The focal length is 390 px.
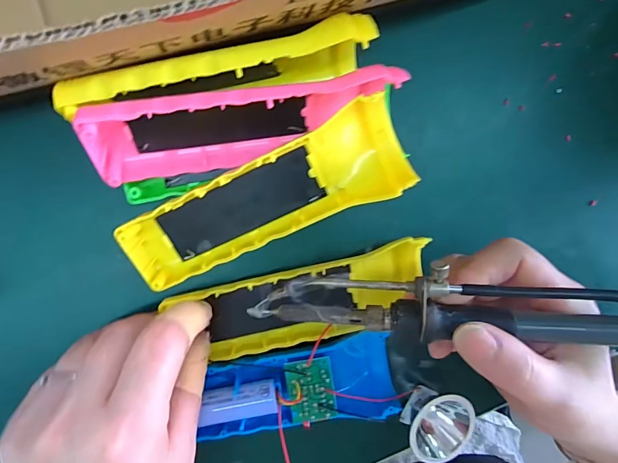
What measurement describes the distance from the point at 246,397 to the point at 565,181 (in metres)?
0.24

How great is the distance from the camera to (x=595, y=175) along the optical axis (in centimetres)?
26.3

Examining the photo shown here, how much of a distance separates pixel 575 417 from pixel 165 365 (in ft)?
0.58

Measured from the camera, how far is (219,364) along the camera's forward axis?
8.76 inches

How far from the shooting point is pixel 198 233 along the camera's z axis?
0.22 meters

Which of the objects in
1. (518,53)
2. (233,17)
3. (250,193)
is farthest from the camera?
(518,53)

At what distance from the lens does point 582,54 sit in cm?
25.8

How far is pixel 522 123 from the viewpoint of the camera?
0.26 metres

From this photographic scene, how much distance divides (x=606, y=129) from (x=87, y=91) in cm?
30.4

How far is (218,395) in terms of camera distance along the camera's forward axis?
0.711 ft

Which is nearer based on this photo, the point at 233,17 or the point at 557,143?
the point at 233,17

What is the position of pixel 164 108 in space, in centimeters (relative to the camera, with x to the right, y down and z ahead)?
(-6.6, -5.6, 17.8)

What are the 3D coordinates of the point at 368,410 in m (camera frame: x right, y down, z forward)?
(0.034, 0.105, 0.229)

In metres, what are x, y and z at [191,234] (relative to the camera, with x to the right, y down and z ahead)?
(-0.067, 0.002, 0.221)

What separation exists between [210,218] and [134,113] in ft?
0.22

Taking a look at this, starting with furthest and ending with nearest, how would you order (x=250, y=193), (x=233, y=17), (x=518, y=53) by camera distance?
(x=518, y=53) > (x=250, y=193) > (x=233, y=17)

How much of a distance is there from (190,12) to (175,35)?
2.9 centimetres

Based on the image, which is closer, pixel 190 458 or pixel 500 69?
pixel 190 458

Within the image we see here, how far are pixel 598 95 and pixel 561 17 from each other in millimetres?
54

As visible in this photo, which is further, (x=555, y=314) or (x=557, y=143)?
(x=557, y=143)

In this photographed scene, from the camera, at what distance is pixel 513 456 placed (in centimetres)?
36.9

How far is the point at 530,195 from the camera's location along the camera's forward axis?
26.6 centimetres

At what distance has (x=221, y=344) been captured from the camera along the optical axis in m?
0.23
